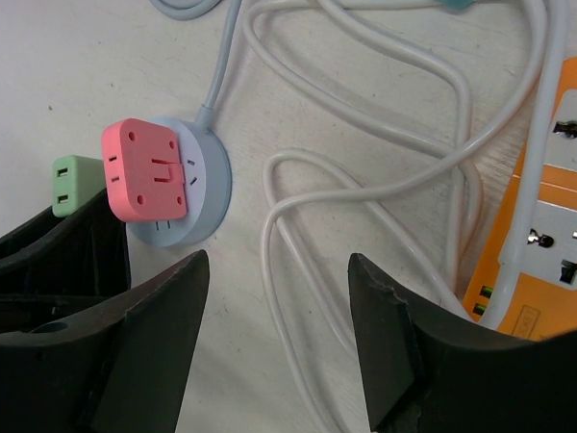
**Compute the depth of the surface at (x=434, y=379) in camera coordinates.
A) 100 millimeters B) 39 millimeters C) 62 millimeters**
C

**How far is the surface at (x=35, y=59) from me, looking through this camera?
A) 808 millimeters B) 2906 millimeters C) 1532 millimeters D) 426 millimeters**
D

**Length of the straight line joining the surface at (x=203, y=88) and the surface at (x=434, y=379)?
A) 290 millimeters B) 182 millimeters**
A

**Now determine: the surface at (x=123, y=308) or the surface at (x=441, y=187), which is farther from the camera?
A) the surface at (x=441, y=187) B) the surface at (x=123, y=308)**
A

